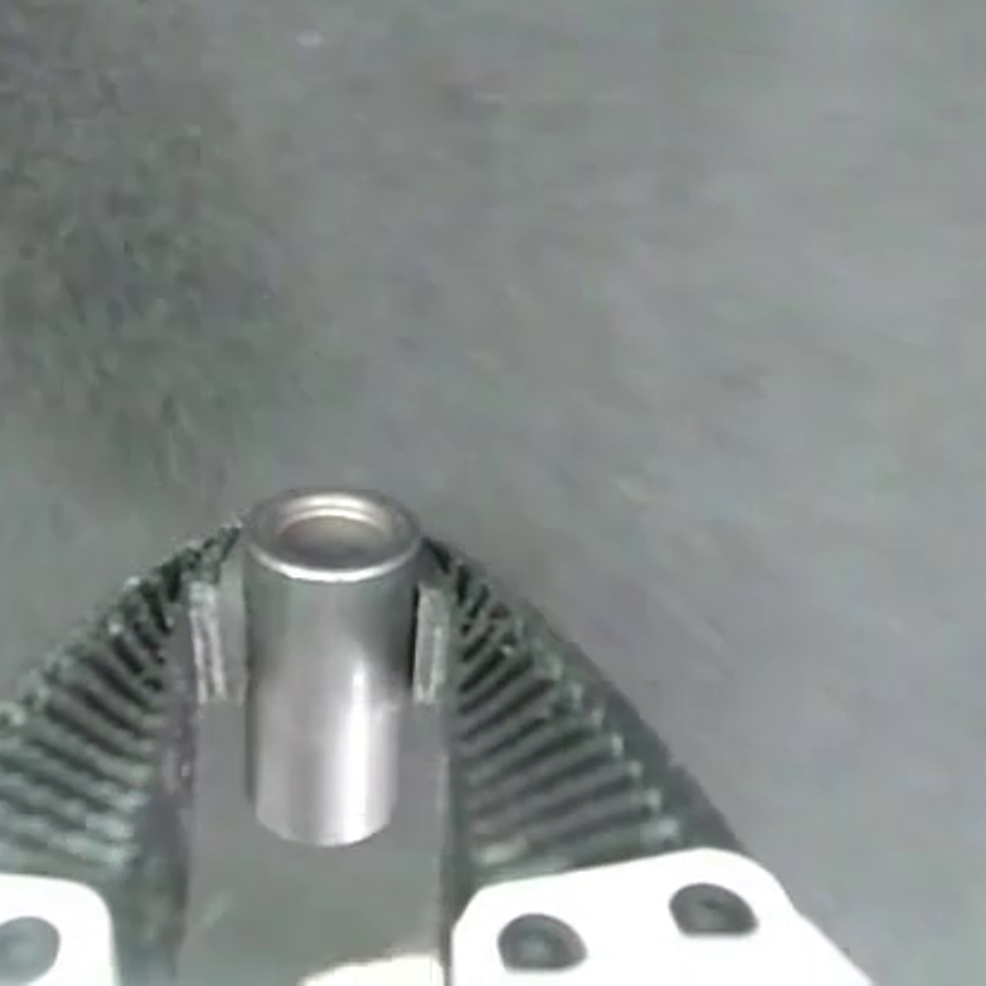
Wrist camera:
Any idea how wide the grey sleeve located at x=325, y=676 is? 1.8 cm.
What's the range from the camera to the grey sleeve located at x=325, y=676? 11.5 cm.
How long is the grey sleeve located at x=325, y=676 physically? 4.2 cm.
